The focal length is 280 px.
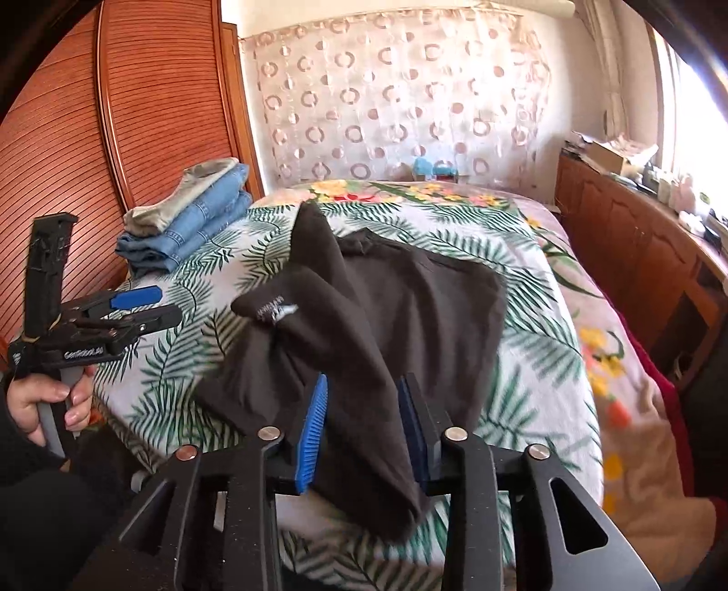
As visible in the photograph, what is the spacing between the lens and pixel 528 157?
5.188ft

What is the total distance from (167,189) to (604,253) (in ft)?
6.725

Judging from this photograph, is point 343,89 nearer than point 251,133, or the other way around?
point 343,89

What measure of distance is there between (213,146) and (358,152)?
118.7 cm

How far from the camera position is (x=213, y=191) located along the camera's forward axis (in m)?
0.390

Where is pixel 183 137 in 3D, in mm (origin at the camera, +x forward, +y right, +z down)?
(816, -696, -696)

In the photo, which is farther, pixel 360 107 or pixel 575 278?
pixel 360 107

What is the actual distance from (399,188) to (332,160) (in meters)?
0.992

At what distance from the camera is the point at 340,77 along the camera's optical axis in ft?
5.043

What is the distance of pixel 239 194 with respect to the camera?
0.463 metres

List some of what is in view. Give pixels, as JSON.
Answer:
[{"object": "black pants", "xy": [409, 291]}]

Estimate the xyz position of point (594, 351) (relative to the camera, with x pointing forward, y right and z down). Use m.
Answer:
(0.478, 0.508, 0.079)

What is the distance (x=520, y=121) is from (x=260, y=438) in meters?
2.233

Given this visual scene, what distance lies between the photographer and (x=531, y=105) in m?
1.335

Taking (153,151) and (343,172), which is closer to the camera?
(153,151)

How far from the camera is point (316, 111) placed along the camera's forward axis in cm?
173.9

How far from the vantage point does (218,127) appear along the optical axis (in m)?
0.989

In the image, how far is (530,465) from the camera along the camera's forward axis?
6.0 centimetres
